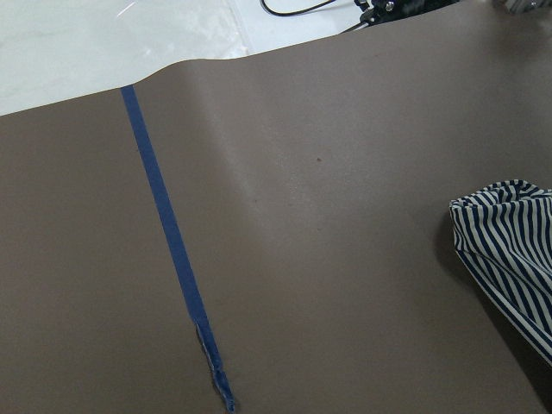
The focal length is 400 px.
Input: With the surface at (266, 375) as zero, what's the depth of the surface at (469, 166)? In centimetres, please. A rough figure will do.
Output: ~8 cm
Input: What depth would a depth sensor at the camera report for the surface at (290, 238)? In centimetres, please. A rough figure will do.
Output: ~28 cm
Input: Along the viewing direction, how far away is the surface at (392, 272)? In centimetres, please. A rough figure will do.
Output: ~28 cm
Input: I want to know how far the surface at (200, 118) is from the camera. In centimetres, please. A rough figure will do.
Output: ~32 cm
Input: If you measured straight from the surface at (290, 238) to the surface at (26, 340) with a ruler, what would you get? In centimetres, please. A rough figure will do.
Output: ~18 cm
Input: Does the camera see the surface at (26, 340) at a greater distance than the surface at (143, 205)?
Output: No
